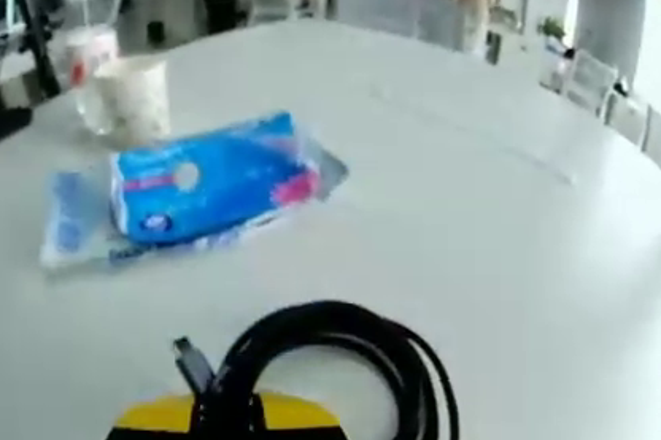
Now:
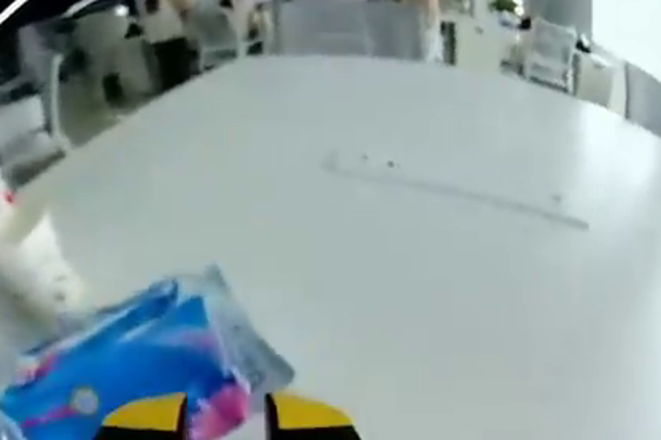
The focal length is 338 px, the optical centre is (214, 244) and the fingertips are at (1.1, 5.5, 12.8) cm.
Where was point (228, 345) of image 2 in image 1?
[304, 149]
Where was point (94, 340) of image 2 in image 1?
[198, 139]
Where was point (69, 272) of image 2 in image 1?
[166, 111]
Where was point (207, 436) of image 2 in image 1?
[283, 200]
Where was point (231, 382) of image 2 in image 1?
[303, 171]
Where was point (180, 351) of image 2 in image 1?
[269, 149]
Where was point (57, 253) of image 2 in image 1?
[164, 92]
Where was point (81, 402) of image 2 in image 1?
[184, 174]
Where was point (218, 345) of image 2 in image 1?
[298, 148]
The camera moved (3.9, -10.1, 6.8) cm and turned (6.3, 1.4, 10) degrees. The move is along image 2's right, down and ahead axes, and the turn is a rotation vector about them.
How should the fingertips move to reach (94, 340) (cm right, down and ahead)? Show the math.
In image 1: (198, 139)
Lens distortion: too large to triangulate
Depth: about 16.6 cm
Right of the camera: about -6.4 cm
Down from the camera: about 5.1 cm
From the fingertips = (right, down, depth) - fingertips = (-6.4, 5.1, 16.6) - (1.1, 5.5, 12.8) = (-7.5, -0.4, 3.8) cm
If I closed now, would that point be between the fingertips? no
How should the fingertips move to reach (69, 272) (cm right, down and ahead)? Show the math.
In image 1: (166, 111)
Lens distortion: too large to triangulate
Depth: about 23.7 cm
Right of the camera: about -11.0 cm
Down from the camera: about 2.1 cm
From the fingertips = (right, down, depth) - fingertips = (-11.0, 2.1, 23.7) - (1.1, 5.5, 12.8) = (-12.1, -3.4, 10.9) cm
If I closed now, would that point be between the fingertips? no
